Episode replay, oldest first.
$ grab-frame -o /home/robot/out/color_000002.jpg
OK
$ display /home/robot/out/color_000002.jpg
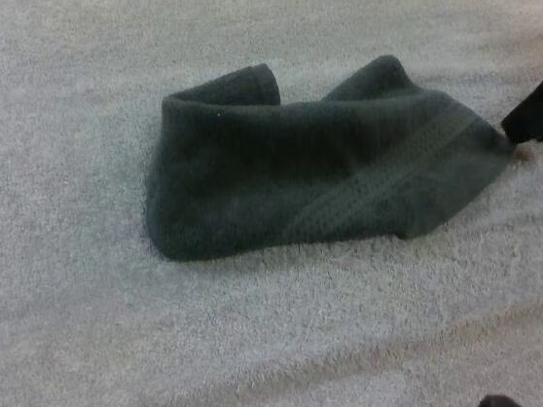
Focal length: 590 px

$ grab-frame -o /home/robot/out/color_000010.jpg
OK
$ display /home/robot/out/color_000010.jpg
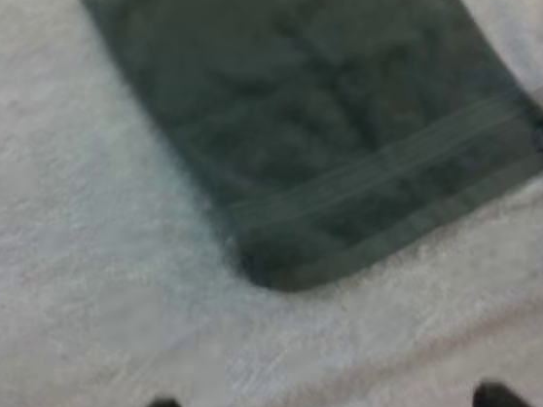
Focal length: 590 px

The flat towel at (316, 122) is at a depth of 335 mm.
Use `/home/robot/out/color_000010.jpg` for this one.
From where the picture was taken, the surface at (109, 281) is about 279 mm away.
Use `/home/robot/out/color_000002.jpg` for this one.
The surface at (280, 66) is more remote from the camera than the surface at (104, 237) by 78 mm.
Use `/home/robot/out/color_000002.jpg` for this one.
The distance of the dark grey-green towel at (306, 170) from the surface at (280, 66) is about 85 mm.
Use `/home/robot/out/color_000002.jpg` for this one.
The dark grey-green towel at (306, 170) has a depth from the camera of 338 mm.
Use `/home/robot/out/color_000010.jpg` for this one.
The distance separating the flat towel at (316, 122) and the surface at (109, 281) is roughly 141 mm.
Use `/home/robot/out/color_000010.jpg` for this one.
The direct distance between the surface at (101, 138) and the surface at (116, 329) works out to 99 mm.
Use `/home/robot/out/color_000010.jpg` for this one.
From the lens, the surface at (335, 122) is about 337 mm away.
